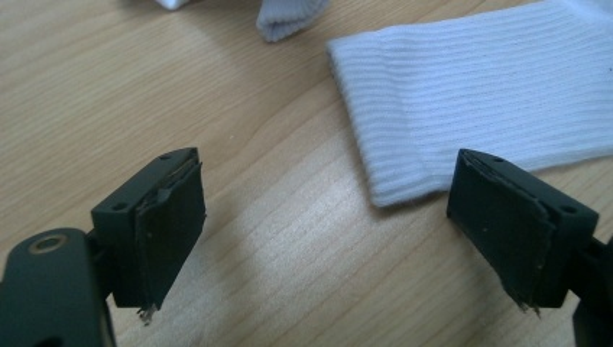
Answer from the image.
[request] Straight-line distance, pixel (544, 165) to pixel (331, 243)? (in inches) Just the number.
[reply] 2.9
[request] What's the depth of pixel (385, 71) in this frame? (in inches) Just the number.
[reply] 4.6
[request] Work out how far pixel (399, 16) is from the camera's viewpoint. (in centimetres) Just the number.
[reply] 13.8
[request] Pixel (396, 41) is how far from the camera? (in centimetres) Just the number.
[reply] 12.3
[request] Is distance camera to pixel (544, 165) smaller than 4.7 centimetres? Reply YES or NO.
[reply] NO
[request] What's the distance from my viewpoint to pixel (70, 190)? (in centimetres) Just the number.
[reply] 11.9
